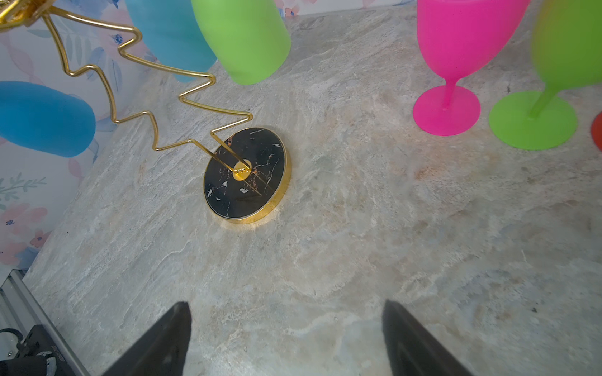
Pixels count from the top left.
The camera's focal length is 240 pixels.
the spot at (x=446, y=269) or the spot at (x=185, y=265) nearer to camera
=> The spot at (x=446, y=269), I think.
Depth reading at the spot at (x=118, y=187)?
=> It's 50.9 centimeters away.
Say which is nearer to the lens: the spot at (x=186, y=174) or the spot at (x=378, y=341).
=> Should be the spot at (x=378, y=341).
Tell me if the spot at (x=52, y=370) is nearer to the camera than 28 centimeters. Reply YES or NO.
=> NO.
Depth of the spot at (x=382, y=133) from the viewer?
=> I'd estimate 34.6 centimeters.
